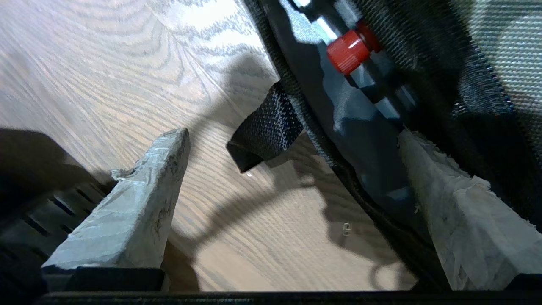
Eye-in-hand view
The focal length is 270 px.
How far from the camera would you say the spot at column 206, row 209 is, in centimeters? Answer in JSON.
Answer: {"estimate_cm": 33.4}
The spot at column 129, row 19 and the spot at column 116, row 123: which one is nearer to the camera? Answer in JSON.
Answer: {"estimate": "spot at column 129, row 19"}
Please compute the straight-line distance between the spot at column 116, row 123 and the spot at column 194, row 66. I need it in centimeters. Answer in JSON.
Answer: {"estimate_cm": 12.5}
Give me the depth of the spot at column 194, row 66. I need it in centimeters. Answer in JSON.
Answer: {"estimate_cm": 27.0}
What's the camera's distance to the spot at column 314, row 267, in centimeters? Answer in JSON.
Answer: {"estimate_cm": 33.3}
